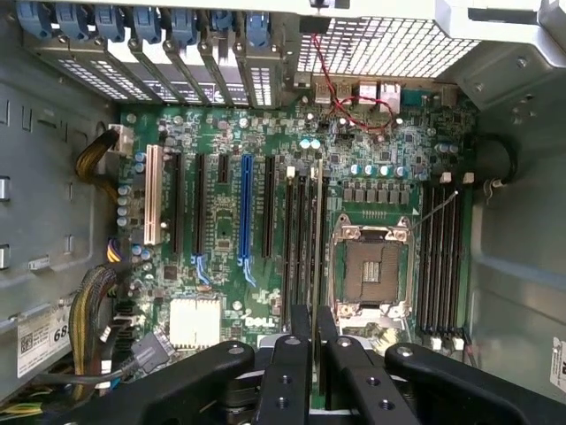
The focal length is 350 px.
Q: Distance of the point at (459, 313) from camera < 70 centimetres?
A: Yes
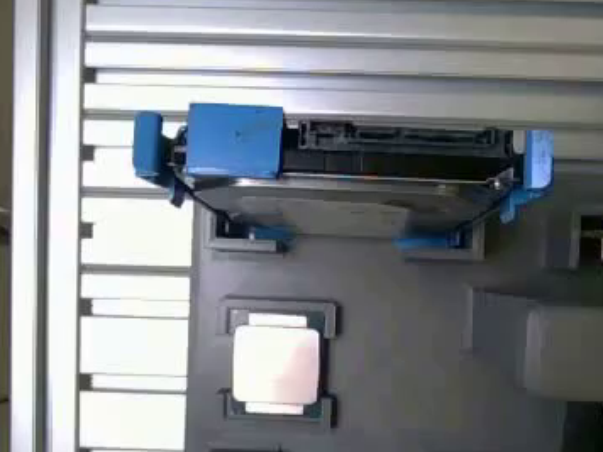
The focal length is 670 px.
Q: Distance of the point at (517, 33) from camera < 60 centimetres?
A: Yes
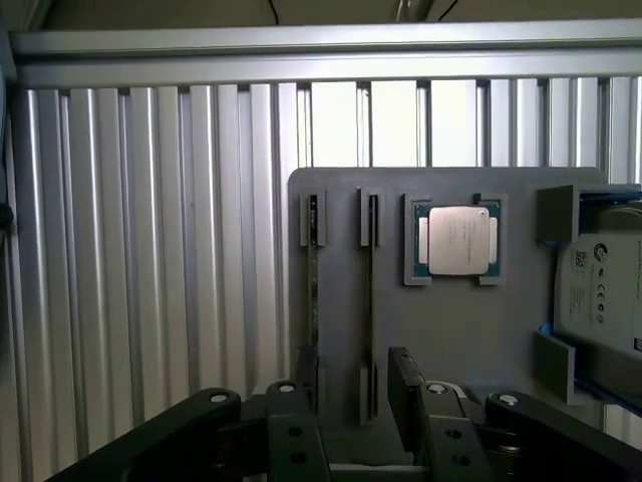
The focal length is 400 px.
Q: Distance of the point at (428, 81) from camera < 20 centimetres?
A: No
